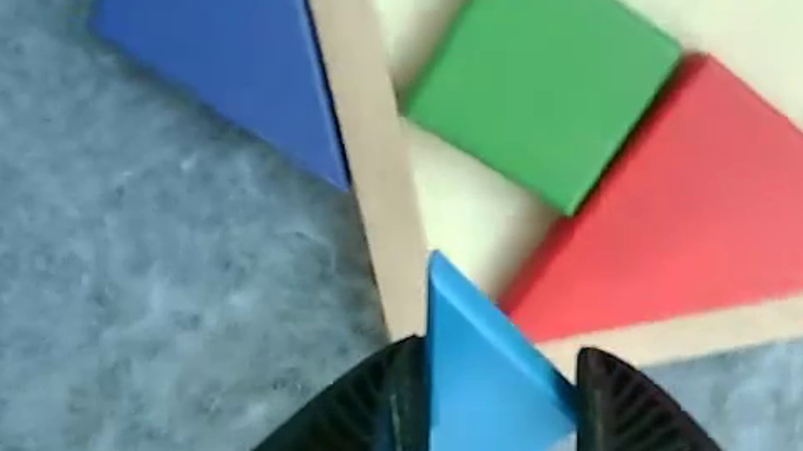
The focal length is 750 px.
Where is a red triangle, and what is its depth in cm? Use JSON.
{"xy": [721, 207], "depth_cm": 14.3}
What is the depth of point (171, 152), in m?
0.134
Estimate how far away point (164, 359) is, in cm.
14.6
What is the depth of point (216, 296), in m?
0.144
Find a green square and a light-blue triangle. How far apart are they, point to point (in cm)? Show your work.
Green square: pixel (544, 74), depth: about 12.9 cm
Light-blue triangle: pixel (502, 406), depth: about 11.2 cm
Offset across the image: about 5.3 cm
Depth offset = 12.9 - 11.2 = 1.7 cm
Distance = sqrt(offset across the image^2 + depth offset^2) = sqrt(5.3^2 + 1.7^2) = 5.6 cm
